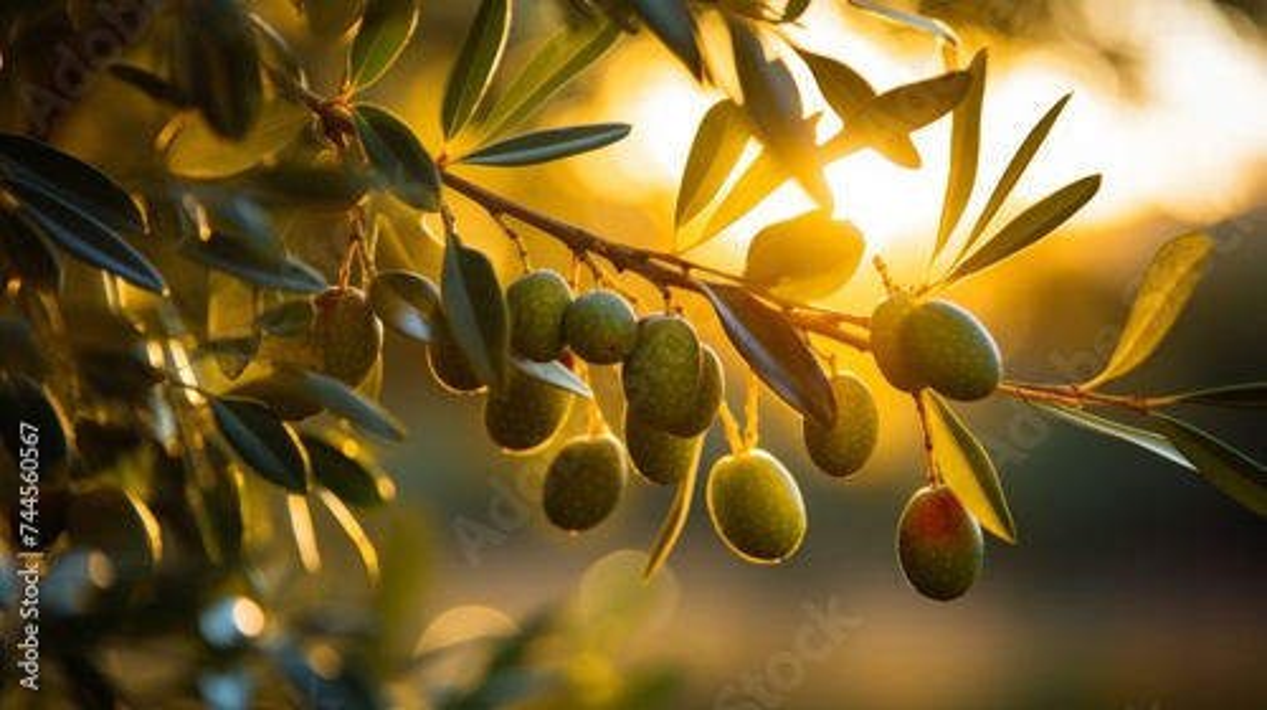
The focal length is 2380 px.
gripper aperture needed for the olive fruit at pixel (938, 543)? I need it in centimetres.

It measures about 1.7 centimetres.

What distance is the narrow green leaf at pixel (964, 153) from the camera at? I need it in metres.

Roughly 0.467 metres.

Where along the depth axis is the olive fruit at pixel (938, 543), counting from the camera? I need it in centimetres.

Estimated at 47.0 centimetres.

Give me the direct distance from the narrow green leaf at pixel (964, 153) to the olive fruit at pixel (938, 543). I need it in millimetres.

approx 77 millimetres

